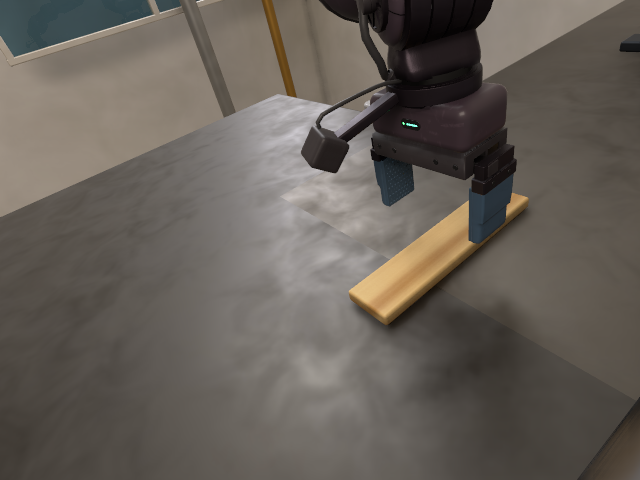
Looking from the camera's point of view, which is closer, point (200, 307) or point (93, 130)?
point (200, 307)

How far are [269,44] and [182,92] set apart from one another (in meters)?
0.683

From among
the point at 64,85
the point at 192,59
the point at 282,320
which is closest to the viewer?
the point at 282,320

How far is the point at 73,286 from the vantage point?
0.497 meters

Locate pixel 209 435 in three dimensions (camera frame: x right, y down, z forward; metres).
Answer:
(-0.084, 0.148, 0.293)

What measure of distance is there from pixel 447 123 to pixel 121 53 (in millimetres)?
2399

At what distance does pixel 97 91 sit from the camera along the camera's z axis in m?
2.130

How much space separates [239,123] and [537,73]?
604mm

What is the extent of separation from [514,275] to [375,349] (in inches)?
5.73

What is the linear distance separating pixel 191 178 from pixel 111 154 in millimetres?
1933

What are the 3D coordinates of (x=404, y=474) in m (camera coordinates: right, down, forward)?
(0.053, 0.148, 0.243)

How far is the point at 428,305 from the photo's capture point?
13.57 inches

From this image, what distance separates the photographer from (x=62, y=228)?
0.641 meters

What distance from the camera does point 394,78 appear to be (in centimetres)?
28.0

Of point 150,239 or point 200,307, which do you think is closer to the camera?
point 200,307

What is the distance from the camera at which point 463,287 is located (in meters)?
0.352

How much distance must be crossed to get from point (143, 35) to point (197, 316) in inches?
90.77

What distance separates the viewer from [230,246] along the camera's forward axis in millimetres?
489

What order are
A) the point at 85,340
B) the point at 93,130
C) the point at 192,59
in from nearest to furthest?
the point at 85,340, the point at 93,130, the point at 192,59

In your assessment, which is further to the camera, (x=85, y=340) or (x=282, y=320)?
(x=85, y=340)

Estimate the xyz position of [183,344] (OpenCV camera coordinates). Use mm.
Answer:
(-132, 101, 374)

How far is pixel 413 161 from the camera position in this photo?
0.316 metres

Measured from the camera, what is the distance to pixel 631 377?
259 millimetres
